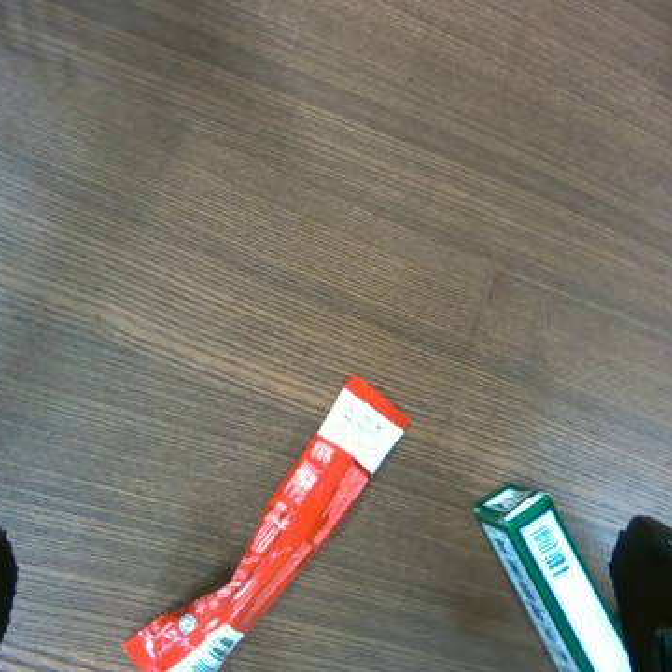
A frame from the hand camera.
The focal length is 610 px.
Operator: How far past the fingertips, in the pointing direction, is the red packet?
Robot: About 9.0 cm.
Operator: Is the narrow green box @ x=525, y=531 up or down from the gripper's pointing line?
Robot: Down.
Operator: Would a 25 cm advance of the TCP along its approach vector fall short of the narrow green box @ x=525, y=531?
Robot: No.
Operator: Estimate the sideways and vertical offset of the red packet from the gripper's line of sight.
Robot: 5.1 cm to the left and 14.0 cm down.
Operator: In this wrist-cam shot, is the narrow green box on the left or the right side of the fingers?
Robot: Right.
